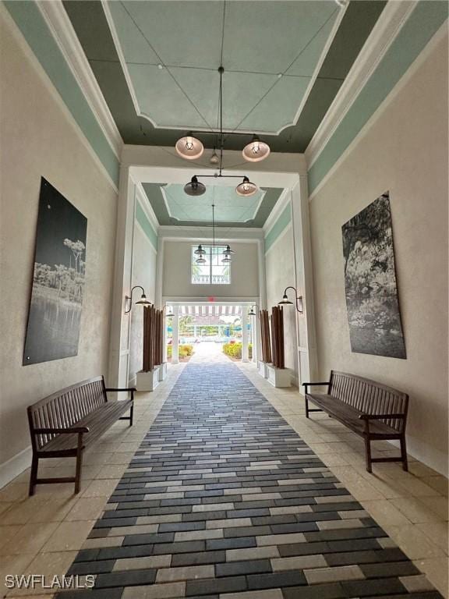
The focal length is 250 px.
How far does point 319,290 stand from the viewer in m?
5.22

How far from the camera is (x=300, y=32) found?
3324mm

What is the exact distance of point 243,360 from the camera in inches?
450

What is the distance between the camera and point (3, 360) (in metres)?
2.33

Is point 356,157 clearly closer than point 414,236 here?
No

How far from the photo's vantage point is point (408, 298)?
283 centimetres

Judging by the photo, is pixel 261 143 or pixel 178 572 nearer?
pixel 178 572

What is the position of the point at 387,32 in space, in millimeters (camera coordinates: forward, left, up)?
(3137, -2032, 3339)

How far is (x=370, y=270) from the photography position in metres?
3.46

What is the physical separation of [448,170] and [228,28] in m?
3.22

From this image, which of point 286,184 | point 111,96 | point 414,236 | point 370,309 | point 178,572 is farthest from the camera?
point 286,184

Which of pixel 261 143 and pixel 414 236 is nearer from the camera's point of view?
pixel 414 236

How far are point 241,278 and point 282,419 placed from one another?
634 cm

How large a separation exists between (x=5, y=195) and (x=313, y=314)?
513 centimetres

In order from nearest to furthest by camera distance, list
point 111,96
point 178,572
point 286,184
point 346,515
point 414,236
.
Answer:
point 178,572 < point 346,515 < point 414,236 < point 111,96 < point 286,184

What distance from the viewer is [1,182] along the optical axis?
227 cm

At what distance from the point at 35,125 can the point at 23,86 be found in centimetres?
32

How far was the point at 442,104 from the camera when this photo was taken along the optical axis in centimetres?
244

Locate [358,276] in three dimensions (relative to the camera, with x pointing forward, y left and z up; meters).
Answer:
(3.74, -1.99, 0.34)

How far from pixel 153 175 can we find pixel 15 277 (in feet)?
13.6

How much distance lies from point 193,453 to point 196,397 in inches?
101

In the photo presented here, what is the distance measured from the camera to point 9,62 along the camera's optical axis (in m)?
2.39

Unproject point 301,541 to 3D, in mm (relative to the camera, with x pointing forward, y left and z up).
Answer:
(1713, -524, -1653)
